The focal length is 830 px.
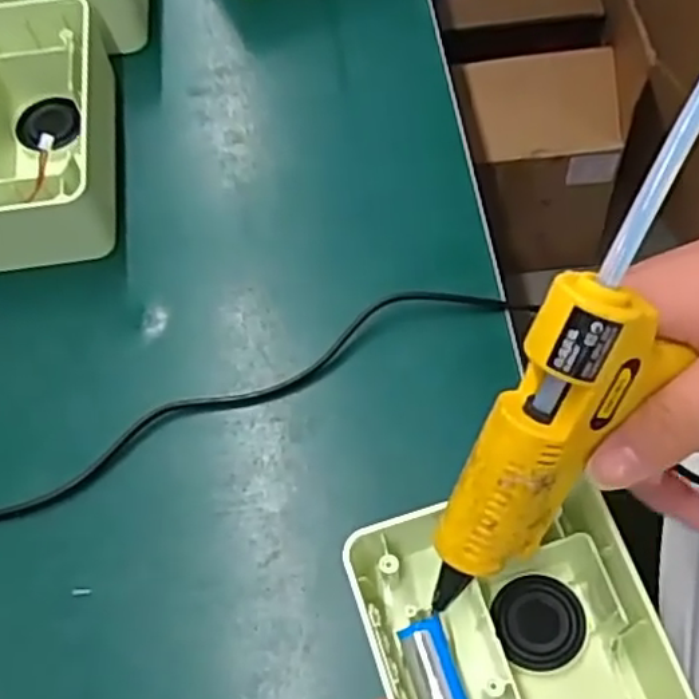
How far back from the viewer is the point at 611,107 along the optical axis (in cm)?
105.0

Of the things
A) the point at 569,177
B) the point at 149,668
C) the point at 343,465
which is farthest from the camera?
the point at 569,177

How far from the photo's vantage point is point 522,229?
1.208 meters

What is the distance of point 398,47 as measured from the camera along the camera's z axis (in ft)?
1.690

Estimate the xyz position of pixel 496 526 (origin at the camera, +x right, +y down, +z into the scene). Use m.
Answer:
(0.052, 0.063, 0.289)

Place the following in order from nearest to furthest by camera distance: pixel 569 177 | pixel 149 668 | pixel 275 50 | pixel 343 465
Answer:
pixel 149 668 → pixel 343 465 → pixel 275 50 → pixel 569 177

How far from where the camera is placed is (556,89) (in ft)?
3.510

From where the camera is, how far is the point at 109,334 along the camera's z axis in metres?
0.432

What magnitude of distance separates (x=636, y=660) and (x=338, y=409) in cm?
17.4

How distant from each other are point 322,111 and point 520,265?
2.695 feet

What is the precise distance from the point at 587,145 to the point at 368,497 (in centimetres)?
80.6

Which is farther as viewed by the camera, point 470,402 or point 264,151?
point 264,151

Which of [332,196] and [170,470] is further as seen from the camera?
[332,196]

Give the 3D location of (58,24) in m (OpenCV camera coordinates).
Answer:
(-0.161, -0.178, 0.489)

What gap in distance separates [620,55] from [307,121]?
2.251ft

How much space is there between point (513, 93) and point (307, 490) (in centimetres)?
82.6

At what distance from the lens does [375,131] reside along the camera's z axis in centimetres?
49.3

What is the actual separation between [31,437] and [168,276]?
0.107 meters

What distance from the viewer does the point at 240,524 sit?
1.229 feet

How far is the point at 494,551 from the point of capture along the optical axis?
29.3 centimetres

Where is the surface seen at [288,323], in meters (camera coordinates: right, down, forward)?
(-0.031, -0.013, 0.427)

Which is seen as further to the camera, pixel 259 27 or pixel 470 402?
pixel 259 27

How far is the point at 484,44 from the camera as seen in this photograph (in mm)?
1097
